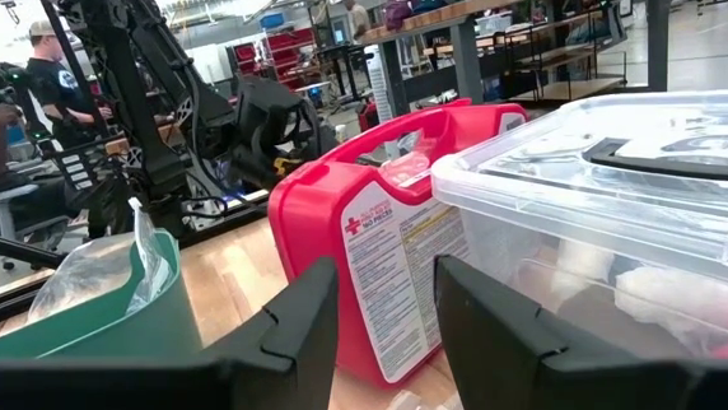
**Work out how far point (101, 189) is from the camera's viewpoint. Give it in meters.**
Close to 2.456 m.

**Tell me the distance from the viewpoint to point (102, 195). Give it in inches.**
About 97.0 in.

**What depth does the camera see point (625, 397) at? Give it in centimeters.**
4.3 cm from the camera.

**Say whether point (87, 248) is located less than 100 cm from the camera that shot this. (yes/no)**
Yes

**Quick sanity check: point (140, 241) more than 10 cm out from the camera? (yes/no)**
Yes

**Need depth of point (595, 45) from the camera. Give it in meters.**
It's roughly 2.866 m from the lens.

